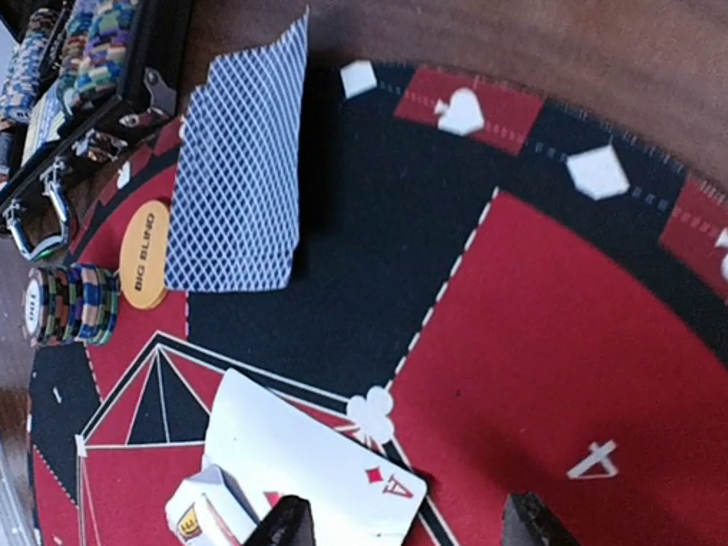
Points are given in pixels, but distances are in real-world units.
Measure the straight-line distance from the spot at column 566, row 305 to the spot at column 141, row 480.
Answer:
~19.8 cm
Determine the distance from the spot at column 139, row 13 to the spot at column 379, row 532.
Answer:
~24.2 cm
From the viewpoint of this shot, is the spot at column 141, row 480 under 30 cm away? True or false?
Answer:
true
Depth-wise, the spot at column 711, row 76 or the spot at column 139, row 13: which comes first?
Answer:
the spot at column 711, row 76
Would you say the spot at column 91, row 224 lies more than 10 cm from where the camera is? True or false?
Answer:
true
